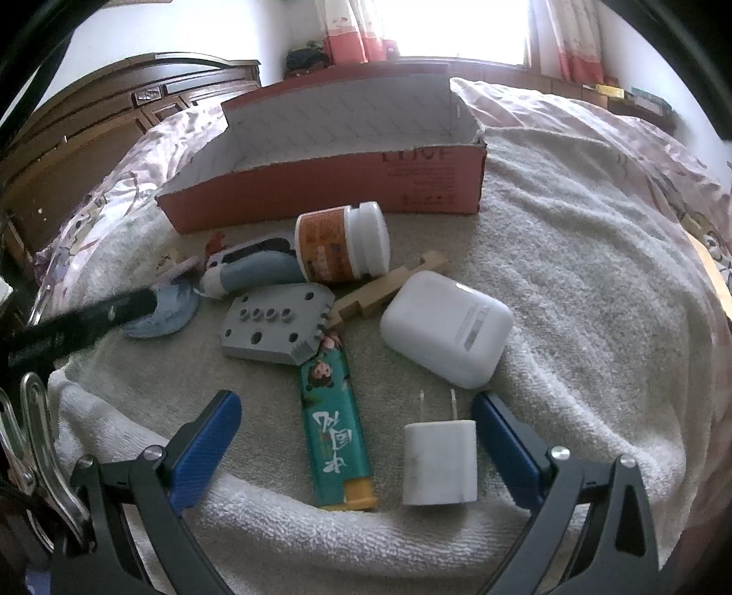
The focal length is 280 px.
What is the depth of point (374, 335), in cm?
13.4
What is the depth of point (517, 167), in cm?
20.4
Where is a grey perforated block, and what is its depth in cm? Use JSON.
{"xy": [272, 327], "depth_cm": 13.1}
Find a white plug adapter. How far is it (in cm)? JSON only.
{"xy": [439, 462], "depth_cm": 7.6}
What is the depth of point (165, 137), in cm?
49.3
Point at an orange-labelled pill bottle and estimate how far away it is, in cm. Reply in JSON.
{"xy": [343, 243], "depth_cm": 12.9}
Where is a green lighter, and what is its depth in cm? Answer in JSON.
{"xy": [336, 435], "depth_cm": 10.0}
